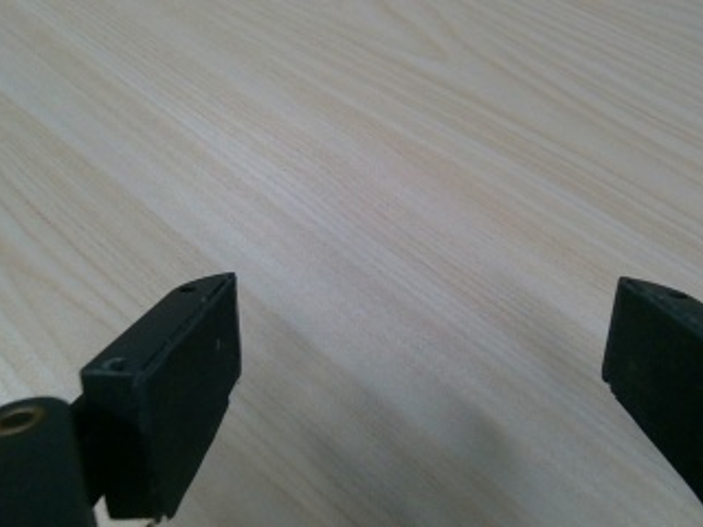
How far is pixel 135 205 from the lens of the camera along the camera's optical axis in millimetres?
155

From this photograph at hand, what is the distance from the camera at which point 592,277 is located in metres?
0.15

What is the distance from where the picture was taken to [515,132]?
0.597 ft

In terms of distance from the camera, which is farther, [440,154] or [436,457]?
[440,154]

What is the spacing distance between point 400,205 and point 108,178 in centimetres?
9.6

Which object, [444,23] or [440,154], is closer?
[440,154]

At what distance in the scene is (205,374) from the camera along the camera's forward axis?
0.08 meters

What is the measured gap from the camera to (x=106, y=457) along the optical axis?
66 mm

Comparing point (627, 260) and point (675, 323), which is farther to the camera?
point (627, 260)

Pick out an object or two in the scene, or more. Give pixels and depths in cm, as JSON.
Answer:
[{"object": "light wooden table", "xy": [405, 165], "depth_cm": 17.0}]

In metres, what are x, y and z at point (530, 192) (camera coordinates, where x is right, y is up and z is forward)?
(0.064, 0.026, 0.167)

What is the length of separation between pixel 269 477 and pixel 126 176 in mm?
106

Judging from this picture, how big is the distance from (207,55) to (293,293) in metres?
0.11

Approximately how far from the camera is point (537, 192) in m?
0.17

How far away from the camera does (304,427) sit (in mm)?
124

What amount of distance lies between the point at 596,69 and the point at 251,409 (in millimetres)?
199

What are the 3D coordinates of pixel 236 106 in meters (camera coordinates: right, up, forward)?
(-0.042, 0.058, 0.179)

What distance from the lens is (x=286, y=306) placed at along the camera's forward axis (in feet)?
0.46
